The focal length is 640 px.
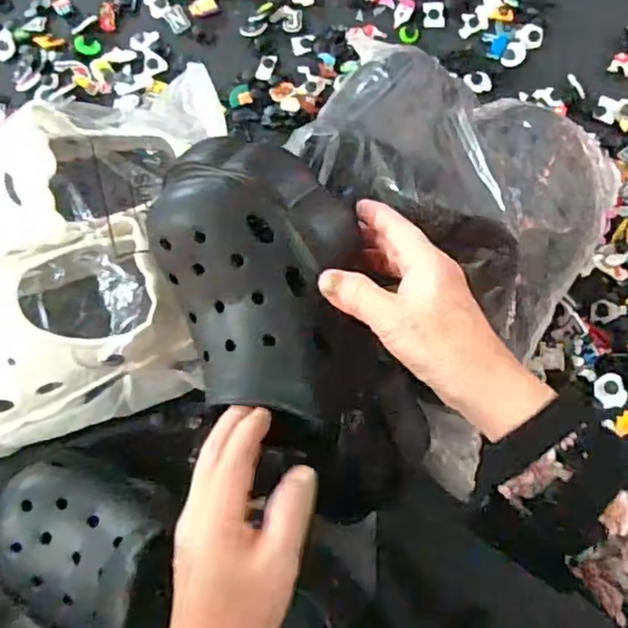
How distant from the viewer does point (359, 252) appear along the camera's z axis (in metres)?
0.43

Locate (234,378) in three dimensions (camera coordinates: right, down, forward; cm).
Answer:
(-4.9, 3.8, 42.0)

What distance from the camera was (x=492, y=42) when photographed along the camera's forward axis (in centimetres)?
61.1

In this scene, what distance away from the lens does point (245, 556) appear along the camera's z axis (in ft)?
1.12

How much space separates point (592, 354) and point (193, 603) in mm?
353

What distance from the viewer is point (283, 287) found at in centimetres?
40.9

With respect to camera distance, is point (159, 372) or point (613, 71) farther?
point (613, 71)

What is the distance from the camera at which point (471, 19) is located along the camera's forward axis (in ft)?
2.04

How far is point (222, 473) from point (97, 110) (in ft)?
1.12

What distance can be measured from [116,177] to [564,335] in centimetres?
37.8

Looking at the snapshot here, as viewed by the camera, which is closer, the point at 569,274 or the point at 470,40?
the point at 569,274

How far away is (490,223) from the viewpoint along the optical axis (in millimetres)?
433

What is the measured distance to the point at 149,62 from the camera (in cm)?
65.2

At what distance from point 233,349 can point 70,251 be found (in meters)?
0.16

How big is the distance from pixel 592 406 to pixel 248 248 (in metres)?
0.31

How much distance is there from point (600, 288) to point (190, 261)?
33.6cm

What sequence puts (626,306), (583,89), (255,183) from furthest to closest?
(583,89) > (626,306) > (255,183)

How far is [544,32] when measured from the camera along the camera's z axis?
0.61 m

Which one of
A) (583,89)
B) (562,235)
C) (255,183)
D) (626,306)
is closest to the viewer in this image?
(255,183)

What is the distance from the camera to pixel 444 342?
0.35m

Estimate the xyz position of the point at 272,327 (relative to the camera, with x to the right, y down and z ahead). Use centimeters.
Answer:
(-2.5, 0.6, 41.3)

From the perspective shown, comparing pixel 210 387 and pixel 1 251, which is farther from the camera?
pixel 1 251

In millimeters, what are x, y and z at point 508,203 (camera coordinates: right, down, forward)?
(138, -79, 438)
